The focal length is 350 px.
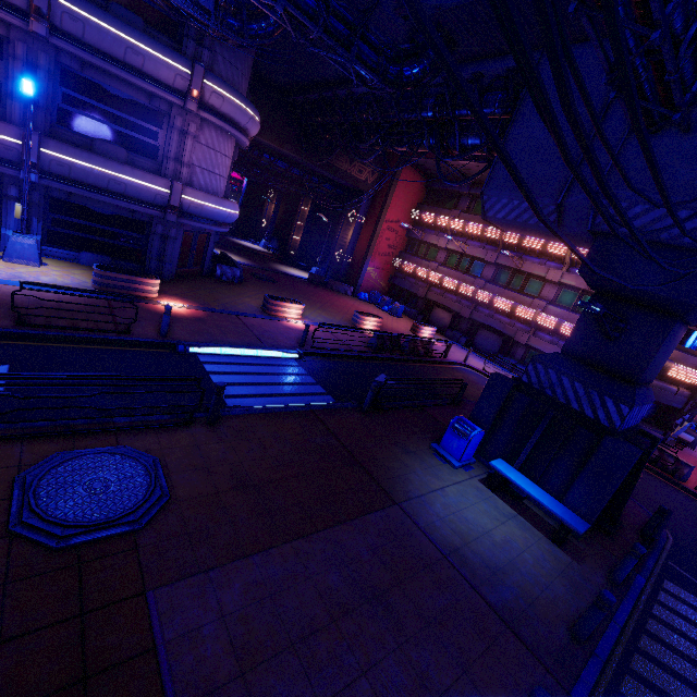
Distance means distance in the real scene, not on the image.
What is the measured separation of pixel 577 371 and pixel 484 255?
67.0ft

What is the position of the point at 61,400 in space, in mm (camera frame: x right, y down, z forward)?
(-6237, 1124, 7574)

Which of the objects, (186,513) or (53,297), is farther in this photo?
(53,297)

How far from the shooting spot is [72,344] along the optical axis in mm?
9727

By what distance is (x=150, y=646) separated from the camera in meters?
4.06

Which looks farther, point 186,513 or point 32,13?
point 32,13

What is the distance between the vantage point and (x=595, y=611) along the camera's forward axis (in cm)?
593

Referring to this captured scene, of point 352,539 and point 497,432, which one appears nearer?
point 352,539

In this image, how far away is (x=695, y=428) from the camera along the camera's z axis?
22.9 m

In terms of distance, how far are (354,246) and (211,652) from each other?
32.6 m

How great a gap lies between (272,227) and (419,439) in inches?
1641

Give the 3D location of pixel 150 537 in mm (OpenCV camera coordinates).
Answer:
(-2978, 2846, 5250)

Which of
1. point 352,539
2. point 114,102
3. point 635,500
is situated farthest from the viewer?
point 114,102

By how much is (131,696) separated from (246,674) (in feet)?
3.90

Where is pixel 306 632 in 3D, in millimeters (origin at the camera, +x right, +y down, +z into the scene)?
(-574, 3883, 4770)

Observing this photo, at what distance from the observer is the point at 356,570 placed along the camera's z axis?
5930 mm

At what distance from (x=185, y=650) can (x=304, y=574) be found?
1864 millimetres

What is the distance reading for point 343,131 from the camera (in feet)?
74.0

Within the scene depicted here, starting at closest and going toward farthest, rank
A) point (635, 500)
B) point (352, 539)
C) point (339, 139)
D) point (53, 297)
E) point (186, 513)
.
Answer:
point (186, 513)
point (352, 539)
point (53, 297)
point (635, 500)
point (339, 139)

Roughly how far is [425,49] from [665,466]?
20.6m

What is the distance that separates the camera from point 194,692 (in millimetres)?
3828

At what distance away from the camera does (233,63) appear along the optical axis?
1598 cm

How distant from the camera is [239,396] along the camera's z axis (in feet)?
33.3
